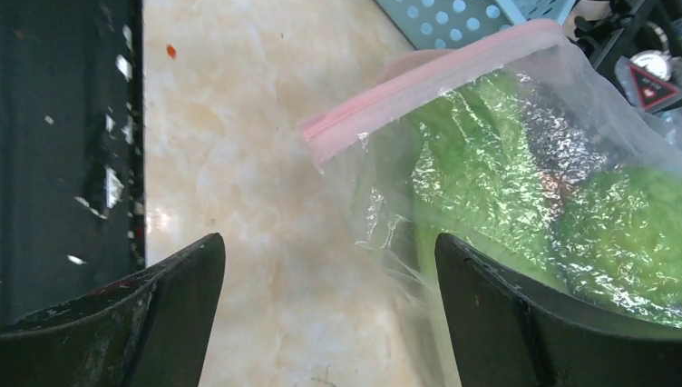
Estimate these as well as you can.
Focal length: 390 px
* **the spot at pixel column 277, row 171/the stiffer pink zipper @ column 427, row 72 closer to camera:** stiffer pink zipper @ column 427, row 72
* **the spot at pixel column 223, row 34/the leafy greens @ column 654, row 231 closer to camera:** leafy greens @ column 654, row 231
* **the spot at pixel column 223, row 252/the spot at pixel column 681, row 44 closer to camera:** spot at pixel column 223, row 252
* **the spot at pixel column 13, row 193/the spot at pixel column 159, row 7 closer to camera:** spot at pixel column 13, row 193
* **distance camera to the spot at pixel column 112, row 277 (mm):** 181
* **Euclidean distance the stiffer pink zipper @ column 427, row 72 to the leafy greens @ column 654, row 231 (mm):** 135
